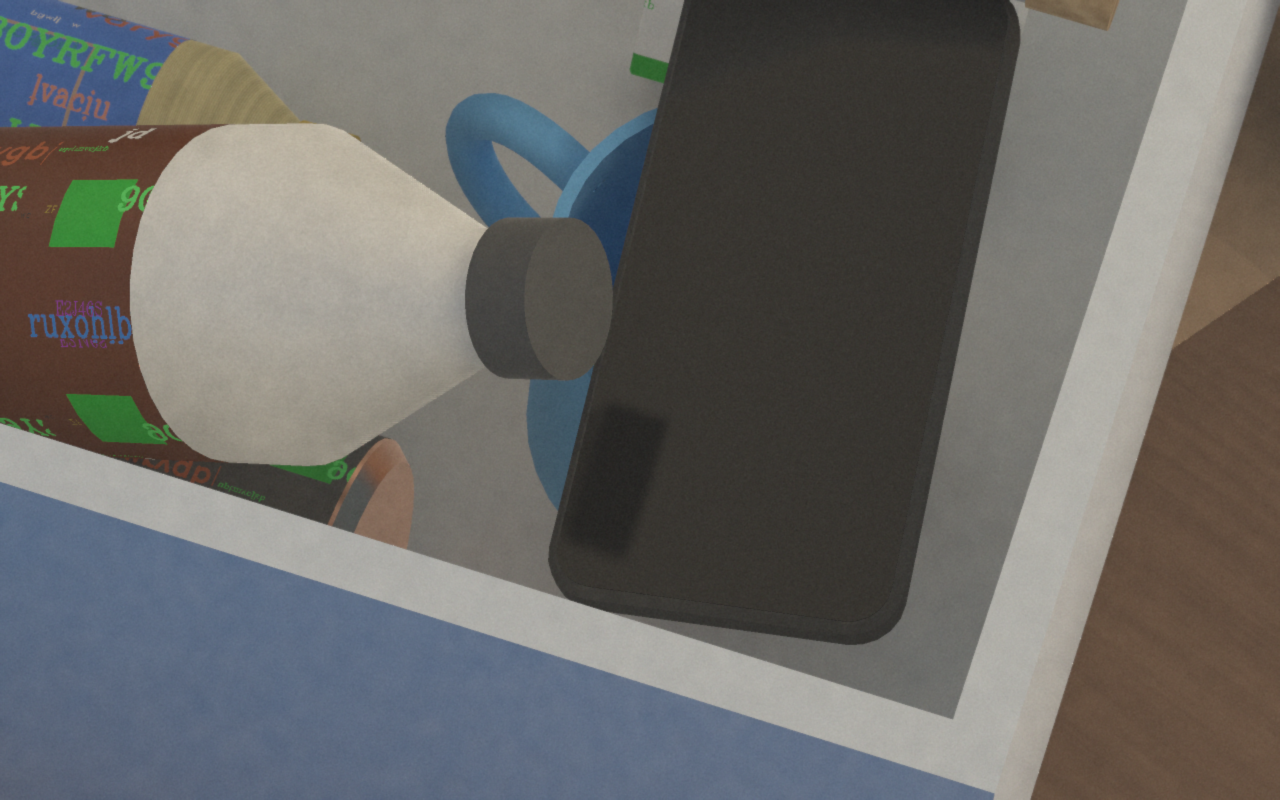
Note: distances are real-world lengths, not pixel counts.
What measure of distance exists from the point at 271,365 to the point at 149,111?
0.189 metres

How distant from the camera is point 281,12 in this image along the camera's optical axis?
944 mm

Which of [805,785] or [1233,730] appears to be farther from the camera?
[1233,730]

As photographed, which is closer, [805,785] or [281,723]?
[805,785]

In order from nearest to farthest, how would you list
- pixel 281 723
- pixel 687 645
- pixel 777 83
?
pixel 687 645
pixel 281 723
pixel 777 83

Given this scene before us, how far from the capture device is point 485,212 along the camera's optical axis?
815 mm

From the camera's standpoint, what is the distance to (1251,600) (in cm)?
87.3

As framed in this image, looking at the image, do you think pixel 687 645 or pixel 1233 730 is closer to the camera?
pixel 687 645

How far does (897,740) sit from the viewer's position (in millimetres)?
623

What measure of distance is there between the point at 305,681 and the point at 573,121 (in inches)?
10.88

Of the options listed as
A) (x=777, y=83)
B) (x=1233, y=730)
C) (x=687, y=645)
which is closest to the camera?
(x=687, y=645)

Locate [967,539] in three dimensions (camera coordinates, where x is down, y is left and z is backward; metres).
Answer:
(0.032, -0.076, -0.877)

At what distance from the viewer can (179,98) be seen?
0.873 m

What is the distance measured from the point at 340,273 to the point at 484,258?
0.091ft

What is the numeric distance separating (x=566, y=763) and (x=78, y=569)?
9.4 cm

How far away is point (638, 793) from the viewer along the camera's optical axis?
677mm

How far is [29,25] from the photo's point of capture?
2.897 ft

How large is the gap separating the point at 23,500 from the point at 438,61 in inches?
12.16

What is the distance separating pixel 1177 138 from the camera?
2.212ft

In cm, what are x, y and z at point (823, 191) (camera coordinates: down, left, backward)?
(-4.1, -3.6, -74.2)

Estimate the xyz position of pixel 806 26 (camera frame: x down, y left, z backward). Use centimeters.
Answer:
(-7.5, -3.4, -76.0)

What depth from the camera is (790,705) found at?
24.66 inches

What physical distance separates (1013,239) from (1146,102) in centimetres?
5.2
